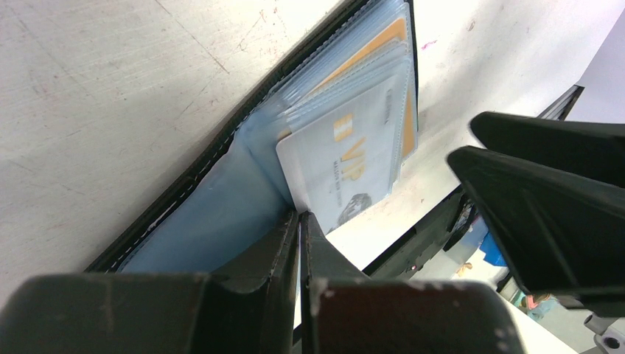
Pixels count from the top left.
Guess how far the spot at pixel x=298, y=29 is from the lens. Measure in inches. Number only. 3.9
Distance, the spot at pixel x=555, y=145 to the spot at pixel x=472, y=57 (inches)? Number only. 2.8
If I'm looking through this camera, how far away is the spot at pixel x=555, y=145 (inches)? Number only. 6.6
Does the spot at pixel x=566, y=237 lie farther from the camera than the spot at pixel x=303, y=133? Yes
